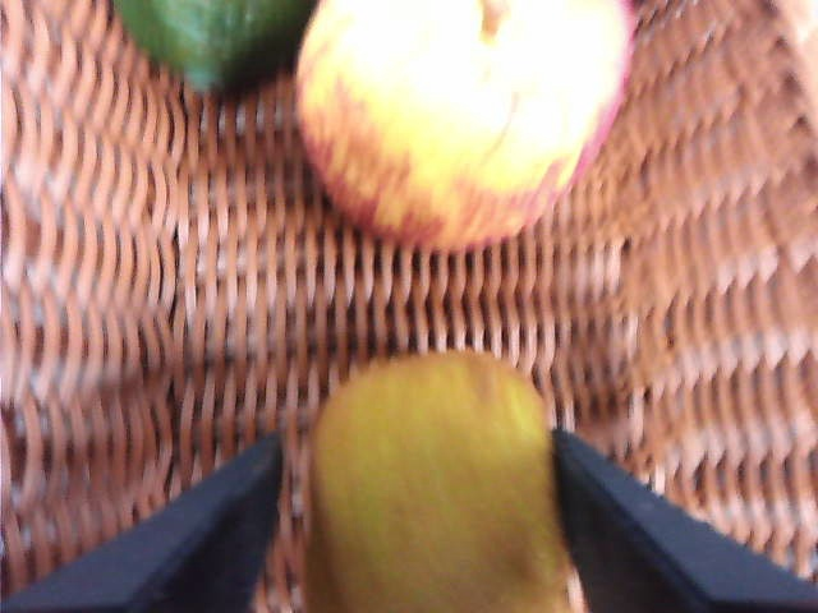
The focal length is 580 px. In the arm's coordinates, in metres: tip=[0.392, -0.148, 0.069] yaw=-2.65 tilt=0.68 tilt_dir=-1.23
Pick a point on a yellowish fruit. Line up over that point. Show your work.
Yellowish fruit: at (435, 492)
Spot straight below the gripper: (423, 446)
Offset right in the image ≈ 0.000 m
Offset up in the image ≈ -0.009 m
Image right, in the arm's axes = (cos(yaw), sin(yaw)) = (cos(-2.65), sin(-2.65)) = (-0.882, -0.472)
Image up, in the arm's axes = (-sin(yaw), cos(yaw)) = (0.472, -0.882)
Move = offset right × image right + offset up × image up = 0.000 × (-0.882, -0.472) + (-0.009) × (0.472, -0.882) = (-0.004, 0.008) m
Target = tip + move = (0.392, -0.148) + (-0.004, 0.008) = (0.388, -0.140) m
Length of the move = √((-0.004)² + 0.008²) = 0.009 m
Lined up to begin with (within 0.02 m)? 0.009 < 0.02, so yes
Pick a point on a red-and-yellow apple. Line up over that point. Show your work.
Red-and-yellow apple: at (462, 115)
Spot straight below the gripper: (423, 446)
Offset right in the image ≈ 0.003 m
Offset up in the image ≈ 0.056 m
Image right, in the arm's axes = (cos(yaw), sin(yaw)) = (cos(-2.65), sin(-2.65)) = (-0.882, -0.472)
Image up, in the arm's axes = (-sin(yaw), cos(yaw)) = (0.472, -0.882)
Move = offset right × image right + offset up × image up = 0.003 × (-0.882, -0.472) + 0.056 × (0.472, -0.882) = (0.024, -0.051) m
Target = tip + move = (0.392, -0.148) + (0.024, -0.051) = (0.416, -0.199) m
Length of the move = √(0.024² + (-0.051)²) = 0.056 m
Lined up to begin with (within 0.02 m)? 0.056 ≥ 0.02, so no
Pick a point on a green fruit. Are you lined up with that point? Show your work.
Green fruit: at (210, 38)
Spot straight below the gripper: (423, 446)
Offset right in the image ≈ -0.051 m
Offset up in the image ≈ 0.092 m
Image right, in the arm's axes = (cos(yaw), sin(yaw)) = (cos(-2.65), sin(-2.65)) = (-0.882, -0.472)
Image up, in the arm's axes = (-sin(yaw), cos(yaw)) = (0.472, -0.882)
Move = offset right × image right + offset up × image up = -0.051 × (-0.882, -0.472) + 0.092 × (0.472, -0.882) = (0.088, -0.057) m
Target = tip + move = (0.392, -0.148) + (0.088, -0.057) = (0.480, -0.205) m
Length of the move = √(0.088² + (-0.057)²) = 0.105 m
Lined up (within 0.02 m)? 0.105 ≥ 0.02, so no
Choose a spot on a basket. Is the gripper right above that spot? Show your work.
Basket: at (155, 331)
Spot straight below the gripper: (423, 446)
Offset right in the image ≈ -0.064 m
Offset up in the image ≈ 0.030 m
Image right, in the arm's axes = (cos(yaw), sin(yaw)) = (cos(-2.65), sin(-2.65)) = (-0.882, -0.472)
Image up, in the arm's axes = (-sin(yaw), cos(yaw)) = (0.472, -0.882)
Move = offset right × image right + offset up × image up = -0.064 × (-0.882, -0.472) + 0.030 × (0.472, -0.882) = (0.071, 0.004) m
Target = tip + move = (0.392, -0.148) + (0.071, 0.004) = (0.463, -0.144) m
Length of the move = √(0.071² + 0.004²) = 0.071 m
Lined up (within 0.02 m)? 0.071 ≥ 0.02, so no
